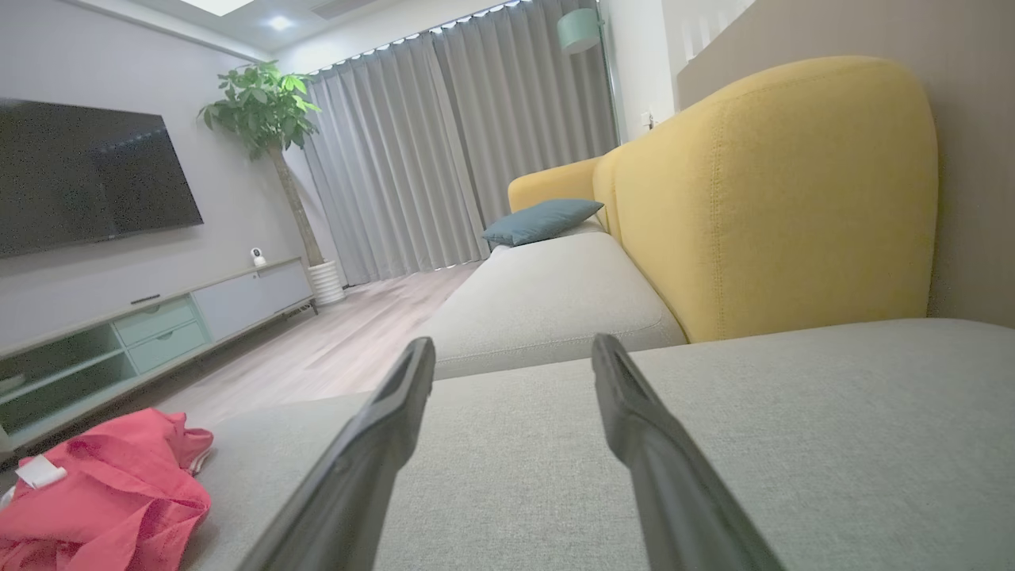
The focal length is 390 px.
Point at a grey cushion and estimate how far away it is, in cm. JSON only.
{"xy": [561, 290], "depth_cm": 85.5}
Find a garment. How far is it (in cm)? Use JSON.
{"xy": [111, 520], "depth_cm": 32.6}
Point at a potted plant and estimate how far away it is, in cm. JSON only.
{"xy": [262, 109], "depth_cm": 293.3}
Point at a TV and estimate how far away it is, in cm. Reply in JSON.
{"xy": [93, 181], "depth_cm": 199.5}
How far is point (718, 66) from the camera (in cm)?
116.0
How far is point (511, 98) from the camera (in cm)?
346.6
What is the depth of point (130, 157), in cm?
219.9
